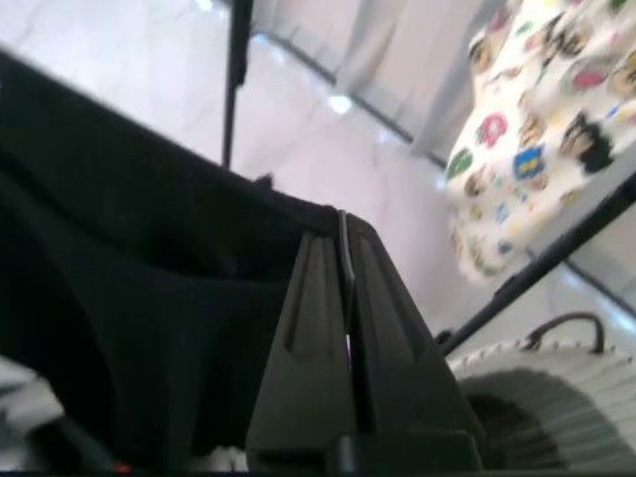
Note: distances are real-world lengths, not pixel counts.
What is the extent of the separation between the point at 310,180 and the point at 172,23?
0.999 m

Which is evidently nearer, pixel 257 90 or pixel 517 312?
pixel 517 312

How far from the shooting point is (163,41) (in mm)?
1709

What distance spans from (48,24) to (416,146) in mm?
1495

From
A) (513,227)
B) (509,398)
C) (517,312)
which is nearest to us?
(513,227)

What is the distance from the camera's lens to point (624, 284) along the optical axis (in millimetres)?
1384

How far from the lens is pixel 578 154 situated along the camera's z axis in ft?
1.506

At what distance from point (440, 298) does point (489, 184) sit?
0.788m

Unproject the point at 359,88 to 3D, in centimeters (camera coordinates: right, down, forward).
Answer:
(16.1, -59.3, 169.7)

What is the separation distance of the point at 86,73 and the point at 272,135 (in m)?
0.708

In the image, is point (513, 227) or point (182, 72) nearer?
point (513, 227)

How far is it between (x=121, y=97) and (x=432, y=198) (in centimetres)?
115.3

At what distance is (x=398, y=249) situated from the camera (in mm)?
1354

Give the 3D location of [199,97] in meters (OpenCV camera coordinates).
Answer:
(-0.442, -0.524, 1.569)

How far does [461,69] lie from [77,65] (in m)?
1.345

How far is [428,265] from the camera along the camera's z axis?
134.9 cm

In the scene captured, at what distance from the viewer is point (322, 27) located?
1697mm

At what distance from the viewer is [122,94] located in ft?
4.871

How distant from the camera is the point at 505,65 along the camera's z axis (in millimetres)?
611

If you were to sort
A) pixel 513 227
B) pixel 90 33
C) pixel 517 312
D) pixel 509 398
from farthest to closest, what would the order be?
pixel 90 33
pixel 517 312
pixel 509 398
pixel 513 227

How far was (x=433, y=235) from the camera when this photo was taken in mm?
1430

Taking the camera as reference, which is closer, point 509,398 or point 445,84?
point 509,398

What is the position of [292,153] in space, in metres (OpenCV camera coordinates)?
(-0.094, -0.301, 1.509)
